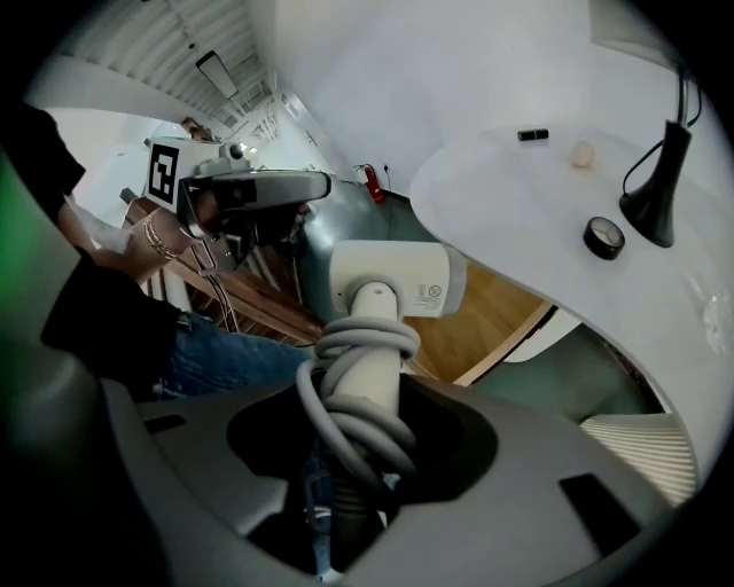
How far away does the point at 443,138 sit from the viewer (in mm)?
694

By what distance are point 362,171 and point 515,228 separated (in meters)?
2.018

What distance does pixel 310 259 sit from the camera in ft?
6.788

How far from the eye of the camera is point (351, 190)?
2584mm

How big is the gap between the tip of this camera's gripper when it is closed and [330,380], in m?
0.028

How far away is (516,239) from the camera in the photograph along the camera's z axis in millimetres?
165

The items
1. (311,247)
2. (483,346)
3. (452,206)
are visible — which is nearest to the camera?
(452,206)

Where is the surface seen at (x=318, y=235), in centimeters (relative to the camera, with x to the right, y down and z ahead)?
(-72.0, -77.0, 229.4)

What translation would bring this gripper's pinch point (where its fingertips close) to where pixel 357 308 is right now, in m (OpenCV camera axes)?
(-0.002, -0.041, 0.009)

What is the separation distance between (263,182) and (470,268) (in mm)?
455

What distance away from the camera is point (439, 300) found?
138 mm

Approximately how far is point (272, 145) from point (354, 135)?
369.9 cm

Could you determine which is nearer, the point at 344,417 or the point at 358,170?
the point at 344,417

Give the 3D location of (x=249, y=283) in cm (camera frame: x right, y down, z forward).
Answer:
(-59.5, -3.6, 75.6)

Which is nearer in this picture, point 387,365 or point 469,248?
point 387,365

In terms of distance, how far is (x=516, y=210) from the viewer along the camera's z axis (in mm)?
181

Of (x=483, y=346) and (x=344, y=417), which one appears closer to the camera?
(x=344, y=417)

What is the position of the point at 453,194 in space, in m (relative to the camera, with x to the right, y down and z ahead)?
(0.142, -0.165, 0.257)

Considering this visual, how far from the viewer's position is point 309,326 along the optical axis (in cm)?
108.9

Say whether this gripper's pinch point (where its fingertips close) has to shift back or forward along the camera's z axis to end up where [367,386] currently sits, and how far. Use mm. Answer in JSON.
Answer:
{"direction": "back", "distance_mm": 28}

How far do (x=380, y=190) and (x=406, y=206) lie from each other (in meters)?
0.455

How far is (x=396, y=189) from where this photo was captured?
65.40 inches

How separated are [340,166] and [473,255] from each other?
134.93 inches

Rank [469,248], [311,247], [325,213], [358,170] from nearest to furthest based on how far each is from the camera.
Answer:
[469,248], [358,170], [311,247], [325,213]

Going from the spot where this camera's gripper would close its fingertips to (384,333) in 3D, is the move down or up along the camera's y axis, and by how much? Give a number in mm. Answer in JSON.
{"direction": "up", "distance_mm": 30}

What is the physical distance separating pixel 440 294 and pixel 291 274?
176.6cm

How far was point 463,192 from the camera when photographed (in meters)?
0.248
